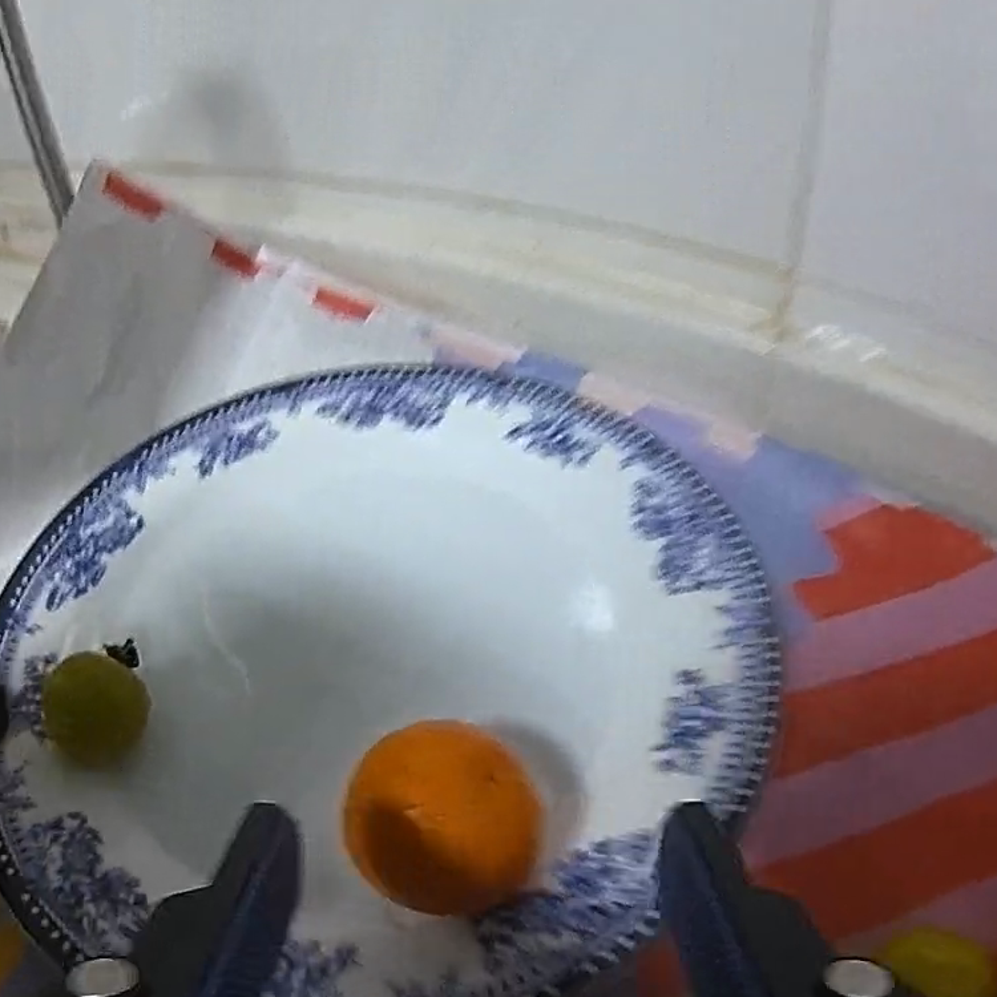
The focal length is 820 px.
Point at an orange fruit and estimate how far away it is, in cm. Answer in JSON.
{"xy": [448, 816], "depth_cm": 15.1}
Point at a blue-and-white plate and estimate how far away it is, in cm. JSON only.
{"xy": [707, 537], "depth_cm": 22.4}
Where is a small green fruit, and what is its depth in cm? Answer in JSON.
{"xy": [96, 703], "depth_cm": 18.8}
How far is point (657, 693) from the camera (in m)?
0.198
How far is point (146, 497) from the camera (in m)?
0.253
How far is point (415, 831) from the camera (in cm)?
15.1
